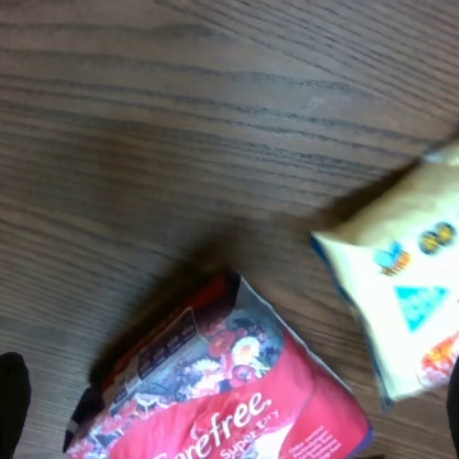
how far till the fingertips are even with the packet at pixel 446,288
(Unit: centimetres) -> approximately 11.7 centimetres
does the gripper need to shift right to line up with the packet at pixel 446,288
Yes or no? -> yes
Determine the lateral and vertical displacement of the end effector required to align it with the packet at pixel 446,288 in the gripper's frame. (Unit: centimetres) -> 11.8 centimetres to the right and 5.5 centimetres down
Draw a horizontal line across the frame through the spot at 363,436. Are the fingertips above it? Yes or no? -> yes
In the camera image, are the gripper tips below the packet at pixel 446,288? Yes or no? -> yes
